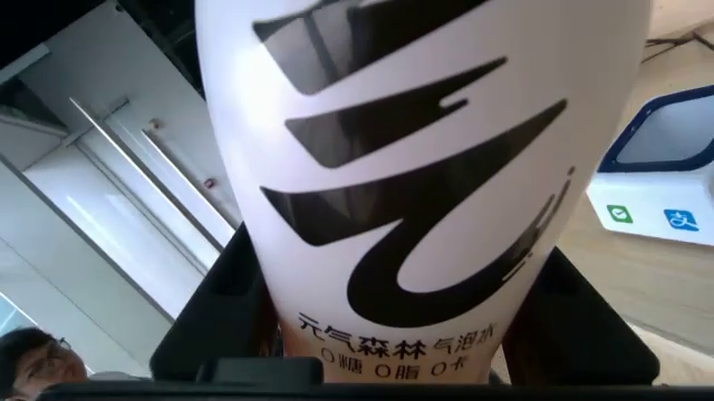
1. The surface at (588,351) — depth?
1: 5.0 inches 2: 2.7 inches
2
2. Check which of the surface at (308,289) and the scanner located at (659,167) is farther from the camera.
1: the surface at (308,289) 2: the scanner located at (659,167)
2
3. Assess if the surface at (317,367) is at a larger distance from the camera than the surface at (682,257).
1: Yes 2: No
2
4. What's the range from the camera to the bottle located at (413,191)?
1: 4.2 inches 2: 17.6 inches 3: 2.1 inches 4: 8.6 inches
3
5. Checking: how far is the surface at (424,368) from my camera right now?
1: 6.7 inches 2: 3.1 inches
2
6. From where this photo was taken, how far away is the surface at (588,331)?
1: 4.2 inches 2: 2.9 inches
2
7. Calculate the distance from the bottle located at (413,191) to the surface at (588,351).
1: 1.9 inches 2: 3.5 inches 3: 1.1 inches 4: 0.6 inches
1
8. distance camera the surface at (553,361)
1: 0.6 inches 2: 1.3 inches 3: 2.8 inches
3
